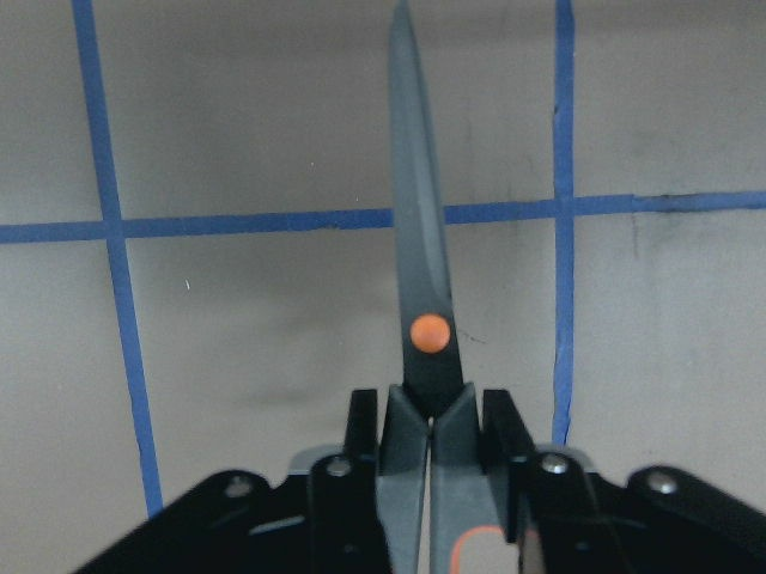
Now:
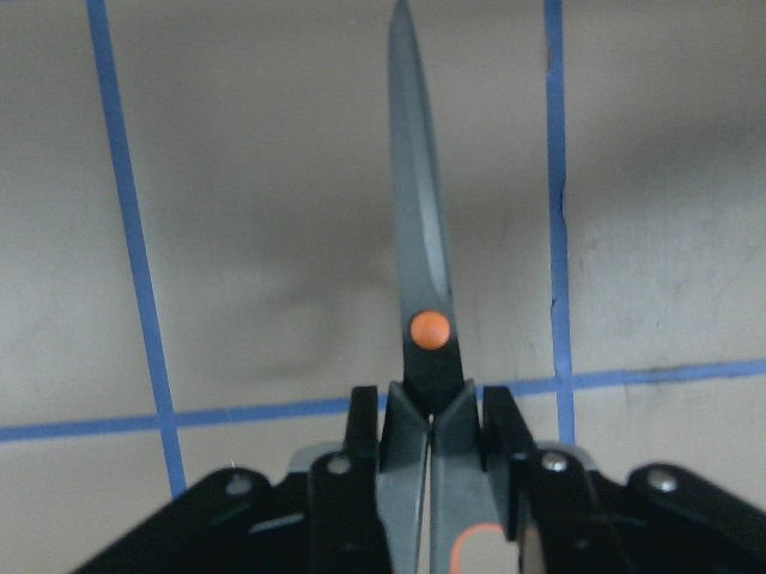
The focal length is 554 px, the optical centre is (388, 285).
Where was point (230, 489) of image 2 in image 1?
on the gripper
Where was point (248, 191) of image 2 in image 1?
out of view
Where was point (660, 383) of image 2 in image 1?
[670, 208]
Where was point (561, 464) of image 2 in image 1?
on the gripper
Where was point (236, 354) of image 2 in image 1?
[204, 154]
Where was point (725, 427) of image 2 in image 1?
[740, 263]
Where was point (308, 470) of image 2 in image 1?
on the gripper
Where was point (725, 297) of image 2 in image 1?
[746, 113]
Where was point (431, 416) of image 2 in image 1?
moved
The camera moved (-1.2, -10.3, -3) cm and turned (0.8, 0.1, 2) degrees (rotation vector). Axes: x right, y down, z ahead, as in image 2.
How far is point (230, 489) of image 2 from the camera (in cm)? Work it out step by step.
In image 1: it moves with the camera, so can't triangulate
Depth by eye ≈ 10.2 cm
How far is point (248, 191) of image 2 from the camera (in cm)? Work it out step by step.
In image 1: out of view, so can't triangulate
Depth by eye ≈ 31.4 cm
